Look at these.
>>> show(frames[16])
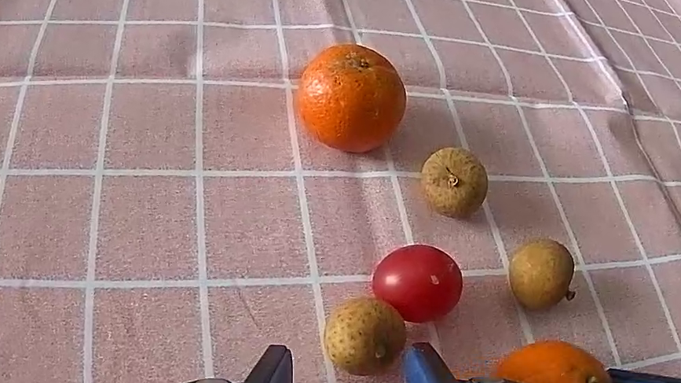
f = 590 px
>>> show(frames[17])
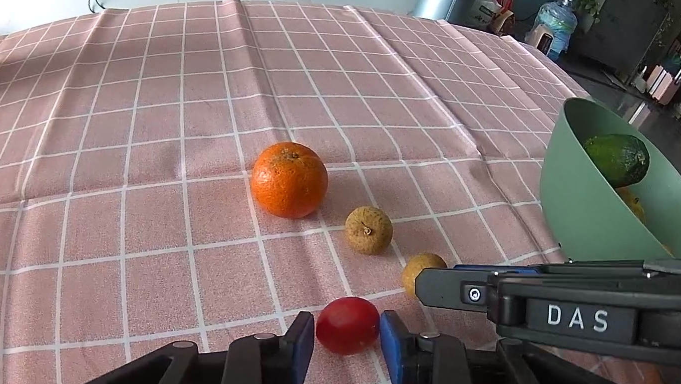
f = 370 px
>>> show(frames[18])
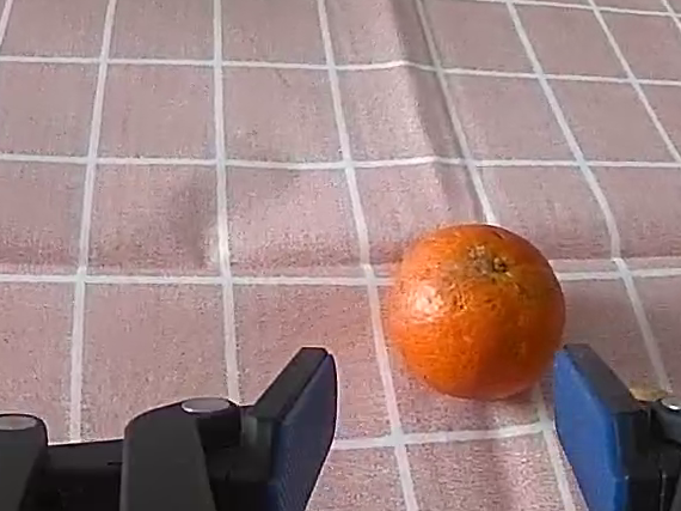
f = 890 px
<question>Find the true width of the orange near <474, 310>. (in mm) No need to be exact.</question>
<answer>Measured across, the orange near <474, 310> comes to 44 millimeters.</answer>
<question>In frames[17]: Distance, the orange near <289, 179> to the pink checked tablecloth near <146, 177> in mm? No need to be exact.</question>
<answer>The segment joining the orange near <289, 179> and the pink checked tablecloth near <146, 177> has a length of 96 millimeters.</answer>
